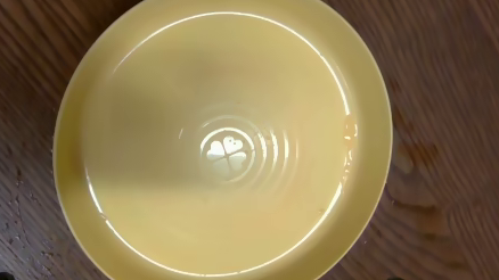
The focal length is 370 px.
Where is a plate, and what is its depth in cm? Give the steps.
Position in the image: (223, 137)
Edges: (54, 145), (391, 145)
Size in pixels = 391 - 54 = 337 px
True size ≈ 18.6 cm
Depth = focal length × true size / size in pixels = 370 × 18.6 / 337 = 20.4 cm
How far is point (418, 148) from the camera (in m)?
0.252
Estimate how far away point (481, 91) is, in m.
0.251
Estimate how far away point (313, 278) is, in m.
0.229
